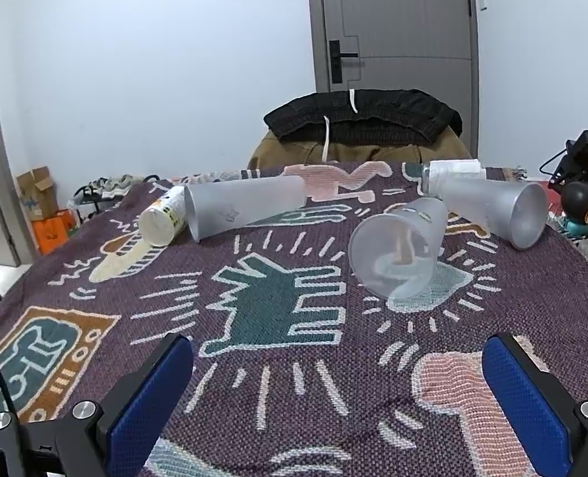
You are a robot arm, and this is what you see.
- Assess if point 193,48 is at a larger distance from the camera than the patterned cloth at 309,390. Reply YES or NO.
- YES
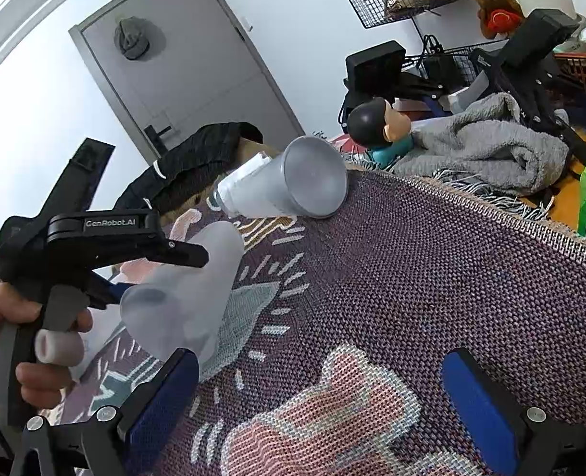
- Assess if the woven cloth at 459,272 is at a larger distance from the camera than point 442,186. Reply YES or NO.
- NO
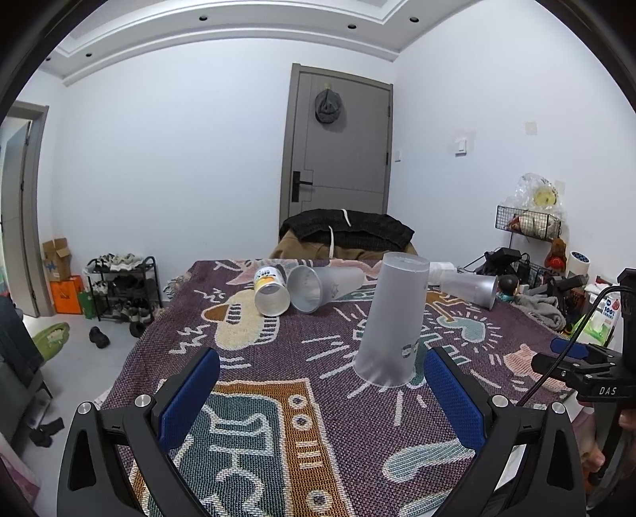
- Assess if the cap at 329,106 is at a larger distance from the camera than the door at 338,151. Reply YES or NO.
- NO
